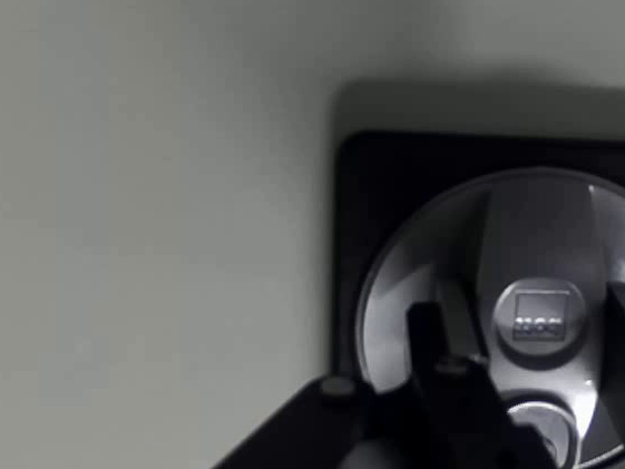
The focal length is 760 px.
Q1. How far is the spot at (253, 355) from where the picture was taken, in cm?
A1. 16.7cm

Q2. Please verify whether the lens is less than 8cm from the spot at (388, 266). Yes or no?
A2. No

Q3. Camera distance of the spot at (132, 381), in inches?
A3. 6.8in

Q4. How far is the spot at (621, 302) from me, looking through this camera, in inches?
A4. 5.6in

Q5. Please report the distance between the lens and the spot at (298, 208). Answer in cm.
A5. 15.5cm

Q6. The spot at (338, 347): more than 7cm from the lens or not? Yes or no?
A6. Yes

